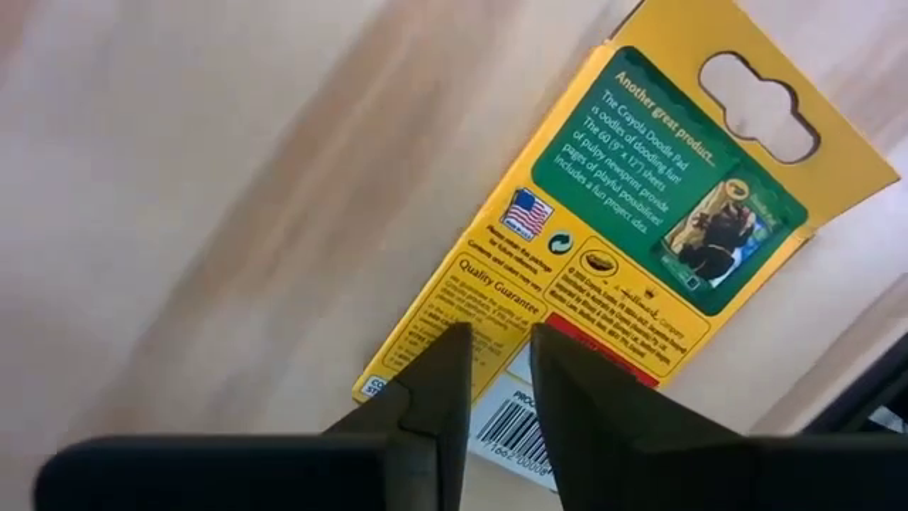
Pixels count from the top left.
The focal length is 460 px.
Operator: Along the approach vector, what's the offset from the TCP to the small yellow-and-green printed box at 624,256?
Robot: 1.1 cm forward.
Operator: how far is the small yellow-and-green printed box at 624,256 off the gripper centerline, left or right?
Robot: It's 3.1 cm right.
